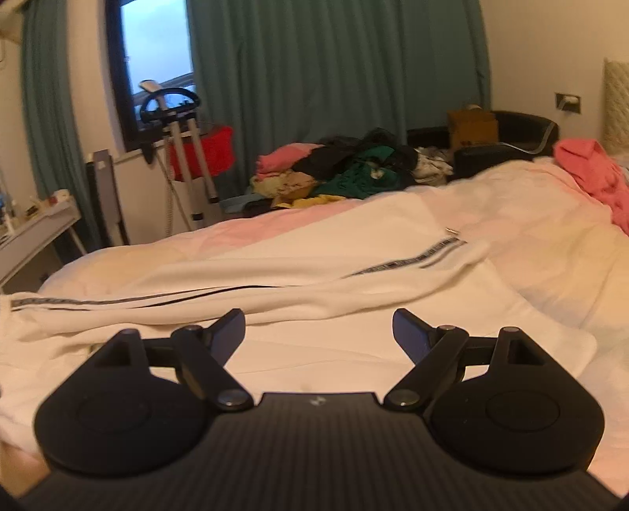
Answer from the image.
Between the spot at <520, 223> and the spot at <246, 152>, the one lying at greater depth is the spot at <246, 152>.
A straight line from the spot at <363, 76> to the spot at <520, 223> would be 1.26 m long.
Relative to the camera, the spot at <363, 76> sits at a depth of 1.34 m.
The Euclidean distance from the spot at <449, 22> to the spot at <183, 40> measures 1.61 m.
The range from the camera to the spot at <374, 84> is 1.35 m.
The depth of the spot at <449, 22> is 1.20 m.
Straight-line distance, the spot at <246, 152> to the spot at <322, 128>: 0.43 m.
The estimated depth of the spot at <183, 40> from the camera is 1.32 m.
